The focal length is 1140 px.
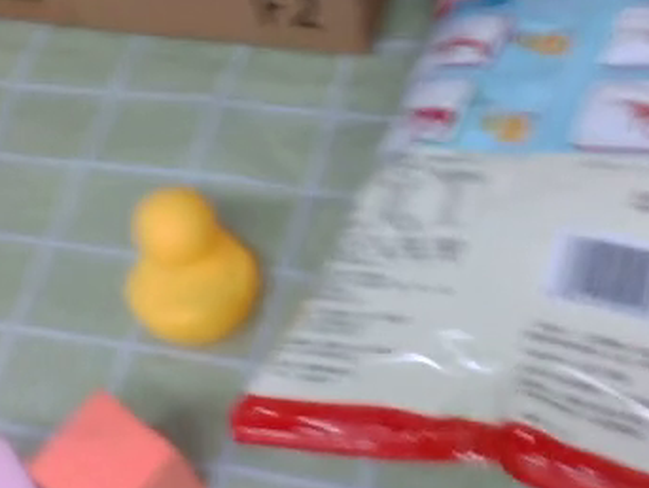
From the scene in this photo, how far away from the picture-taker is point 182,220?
0.389 meters

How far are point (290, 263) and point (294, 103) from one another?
8.1cm

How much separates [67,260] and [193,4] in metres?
0.124

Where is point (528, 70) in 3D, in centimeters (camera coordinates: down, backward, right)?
(-5.6, -38.1, 6.6)

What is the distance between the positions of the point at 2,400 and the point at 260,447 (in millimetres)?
97

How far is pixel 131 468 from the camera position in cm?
33.8

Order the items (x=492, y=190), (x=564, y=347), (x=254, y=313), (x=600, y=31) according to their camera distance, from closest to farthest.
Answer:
(x=564, y=347) < (x=492, y=190) < (x=600, y=31) < (x=254, y=313)

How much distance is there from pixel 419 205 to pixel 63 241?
0.156 meters

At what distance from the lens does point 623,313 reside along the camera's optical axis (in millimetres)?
318

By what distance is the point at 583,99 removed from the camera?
36.4 cm

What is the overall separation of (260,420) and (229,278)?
0.211 ft

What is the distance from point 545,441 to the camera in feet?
1.060

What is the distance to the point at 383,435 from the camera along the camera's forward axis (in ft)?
1.125

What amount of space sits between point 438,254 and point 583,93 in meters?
0.071

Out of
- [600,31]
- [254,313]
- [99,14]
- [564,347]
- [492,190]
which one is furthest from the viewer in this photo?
[99,14]

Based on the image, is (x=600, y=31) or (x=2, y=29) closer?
(x=600, y=31)

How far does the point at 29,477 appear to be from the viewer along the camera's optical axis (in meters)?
0.342

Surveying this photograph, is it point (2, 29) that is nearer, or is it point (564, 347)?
point (564, 347)

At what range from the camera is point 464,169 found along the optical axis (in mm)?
360

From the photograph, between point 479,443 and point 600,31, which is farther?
point 600,31

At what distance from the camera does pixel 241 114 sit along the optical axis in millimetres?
470

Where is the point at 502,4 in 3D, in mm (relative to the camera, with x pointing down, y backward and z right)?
(-84, -415, 62)

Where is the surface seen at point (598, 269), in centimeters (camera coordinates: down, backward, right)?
(0.7, -32.6, 7.6)
